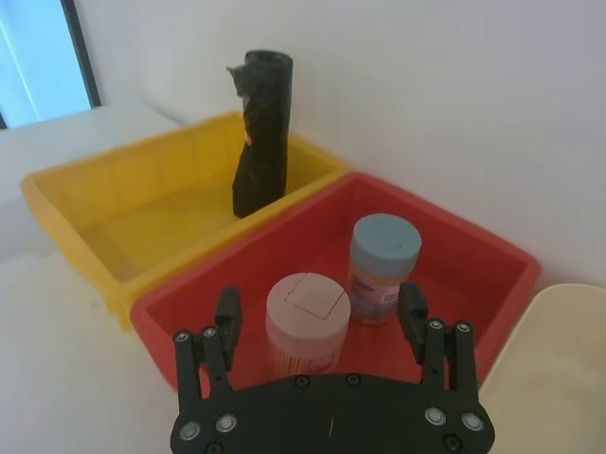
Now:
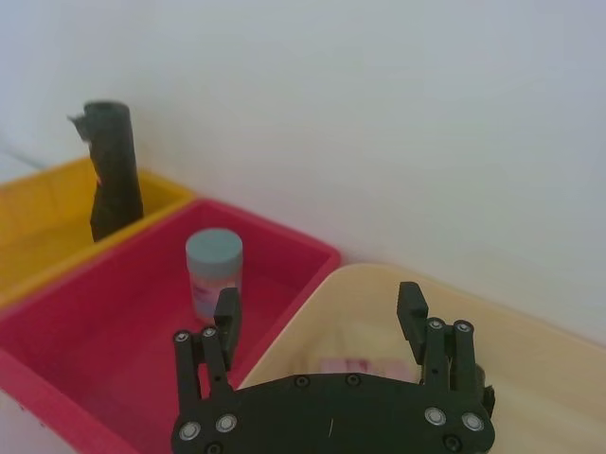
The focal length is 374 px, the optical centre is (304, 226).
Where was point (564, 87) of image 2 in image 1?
out of view
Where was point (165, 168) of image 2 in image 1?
[313, 133]
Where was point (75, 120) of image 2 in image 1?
[234, 71]
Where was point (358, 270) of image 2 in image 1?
[572, 291]
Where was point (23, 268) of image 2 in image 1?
[165, 228]
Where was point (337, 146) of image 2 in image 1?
[574, 120]
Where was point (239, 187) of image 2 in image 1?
[404, 163]
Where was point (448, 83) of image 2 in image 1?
out of view
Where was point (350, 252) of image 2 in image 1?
[550, 262]
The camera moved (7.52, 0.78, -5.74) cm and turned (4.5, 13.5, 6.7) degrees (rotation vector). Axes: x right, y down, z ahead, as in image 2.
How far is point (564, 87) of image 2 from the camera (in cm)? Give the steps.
Same point in image 1: out of view, so can't triangulate
Estimated depth ~ 23.3 cm
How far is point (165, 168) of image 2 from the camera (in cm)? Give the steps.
Same point in image 1: (313, 133)
Lens distortion: small
Without the rotation = (313, 133) rotated by (-4.5, -13.5, -6.7) degrees = (215, 167)
Parallax in x = 215 - 165 = 50 px
Pixels from centre = 215 - 304 = -89 px
Depth = (focal length * move right - pixels from centre * move ahead) / parallax = (374 * 7.52 - (-89) * (-5.74)) / 50 = (2812.48 - 510.86) / 50 = 2301.62 / 50 = 46.0 cm
